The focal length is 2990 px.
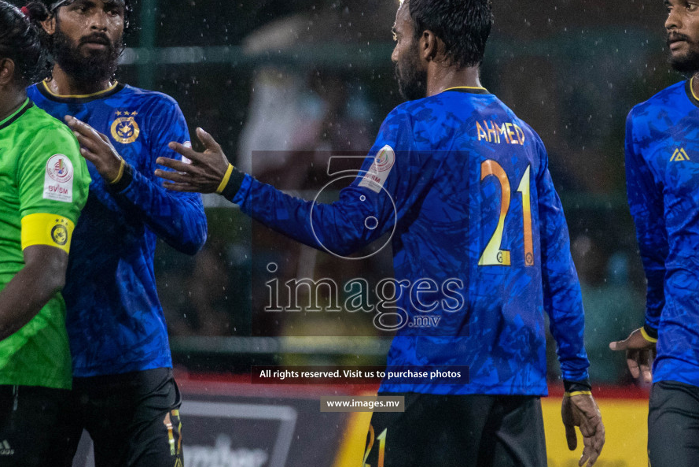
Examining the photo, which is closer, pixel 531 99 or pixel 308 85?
pixel 308 85

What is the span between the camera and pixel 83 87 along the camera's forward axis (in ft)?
30.8

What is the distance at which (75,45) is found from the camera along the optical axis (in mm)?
9256

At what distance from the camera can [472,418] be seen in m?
7.95

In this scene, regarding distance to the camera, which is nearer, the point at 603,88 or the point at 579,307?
the point at 579,307

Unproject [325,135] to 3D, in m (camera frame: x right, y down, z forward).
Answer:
(-0.21, -0.86, 26.46)

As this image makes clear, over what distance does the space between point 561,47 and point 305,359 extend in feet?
12.2

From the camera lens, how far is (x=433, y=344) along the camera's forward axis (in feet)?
26.2

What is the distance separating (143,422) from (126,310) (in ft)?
1.15

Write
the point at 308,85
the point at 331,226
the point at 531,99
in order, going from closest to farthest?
the point at 331,226 < the point at 308,85 < the point at 531,99

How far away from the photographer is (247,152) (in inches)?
1082

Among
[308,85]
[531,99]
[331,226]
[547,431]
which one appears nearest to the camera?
[331,226]

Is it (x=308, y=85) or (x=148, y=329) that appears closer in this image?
(x=148, y=329)

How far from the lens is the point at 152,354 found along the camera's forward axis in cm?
916

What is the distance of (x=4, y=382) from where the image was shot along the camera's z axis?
7881 millimetres

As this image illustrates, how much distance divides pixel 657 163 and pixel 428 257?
96 cm

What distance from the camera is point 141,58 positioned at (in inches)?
971

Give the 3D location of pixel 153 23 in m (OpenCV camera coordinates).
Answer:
(-1.64, -1.75, 24.99)

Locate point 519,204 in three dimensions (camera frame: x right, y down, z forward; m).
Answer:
(0.47, -0.08, 8.20)

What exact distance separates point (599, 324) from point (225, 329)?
4.15 m

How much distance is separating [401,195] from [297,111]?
19.0 meters

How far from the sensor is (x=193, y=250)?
362 inches

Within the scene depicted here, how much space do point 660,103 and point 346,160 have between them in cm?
1113
